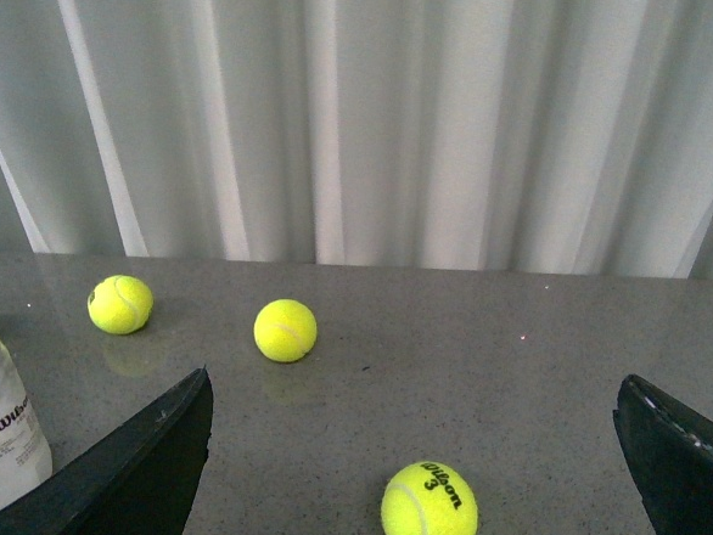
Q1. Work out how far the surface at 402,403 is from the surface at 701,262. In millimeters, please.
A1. Around 545 millimeters

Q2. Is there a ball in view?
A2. Yep

